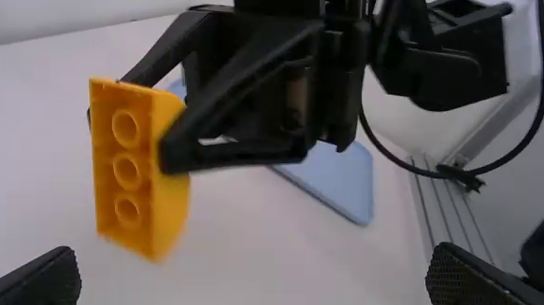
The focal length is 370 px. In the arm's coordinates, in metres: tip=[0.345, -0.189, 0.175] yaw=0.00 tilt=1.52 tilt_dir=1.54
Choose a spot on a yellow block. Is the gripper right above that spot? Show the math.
Yellow block: at (131, 172)
Spot straight below the gripper: below the picture
Error right in the picture ≈ -0.040 m
Error up in the picture ≈ 0.038 m
Picture right, in the arm's axes = (cos(yaw), sin(yaw)) = (cos(0.00), sin(0.00)) = (1.000, 0.000)
Picture up, in the arm's axes = (-sin(yaw), cos(yaw)) = (0.000, 1.000)
Move = error right · picture right + error up · picture up = -0.040 · (1.000, 0.000) + 0.038 · (0.000, 1.000) = (-0.040, 0.038) m
Target = tip + move = (0.345, -0.189) + (-0.040, 0.038) = (0.305, -0.151) m
Length of the move = √((-0.040)² + 0.038²) = 0.055 m
Lined up (within 0.02 m)? 0.055 ≥ 0.02, so no
